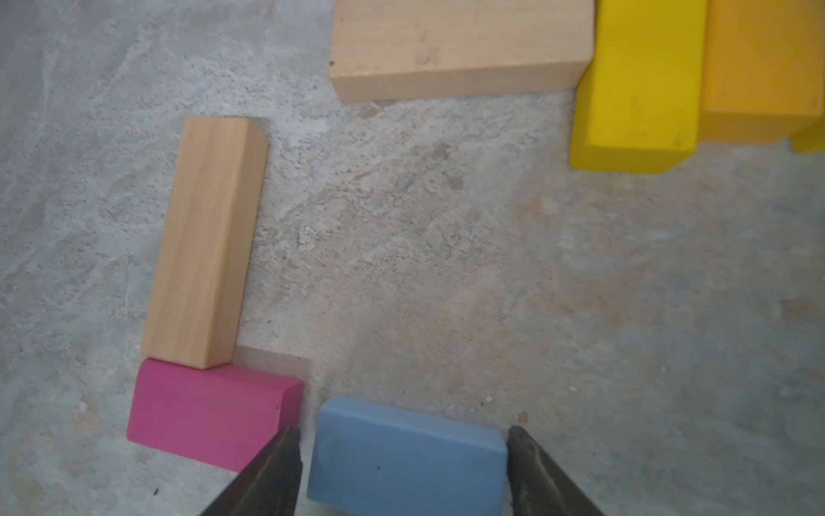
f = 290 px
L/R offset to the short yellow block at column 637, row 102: Right 7.1 centimeters
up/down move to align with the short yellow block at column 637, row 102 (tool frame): Up 9.2 centimeters
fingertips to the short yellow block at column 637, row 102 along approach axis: 3.7 centimeters
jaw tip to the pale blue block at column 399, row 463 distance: 0.9 centimeters
